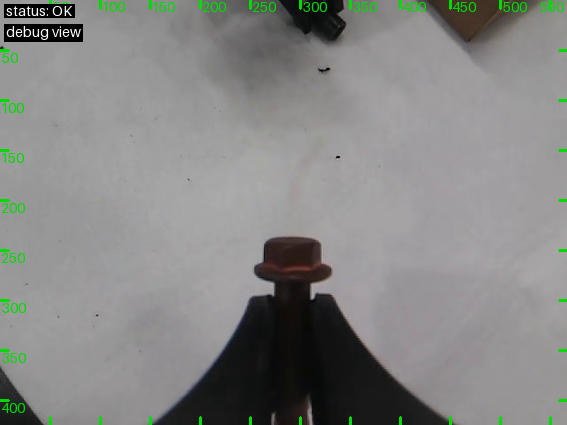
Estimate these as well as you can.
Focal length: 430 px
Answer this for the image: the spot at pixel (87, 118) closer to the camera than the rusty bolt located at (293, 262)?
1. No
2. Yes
1.
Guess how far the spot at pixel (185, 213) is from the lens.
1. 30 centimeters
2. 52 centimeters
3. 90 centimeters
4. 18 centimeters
1.
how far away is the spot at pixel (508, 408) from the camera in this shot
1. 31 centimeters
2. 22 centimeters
1.
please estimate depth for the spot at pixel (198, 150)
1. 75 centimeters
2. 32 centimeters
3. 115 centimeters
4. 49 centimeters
2.
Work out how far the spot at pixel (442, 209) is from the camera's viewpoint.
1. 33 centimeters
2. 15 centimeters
1.
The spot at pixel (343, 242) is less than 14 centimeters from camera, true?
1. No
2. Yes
1.
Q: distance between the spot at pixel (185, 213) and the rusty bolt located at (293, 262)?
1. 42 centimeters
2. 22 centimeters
2.
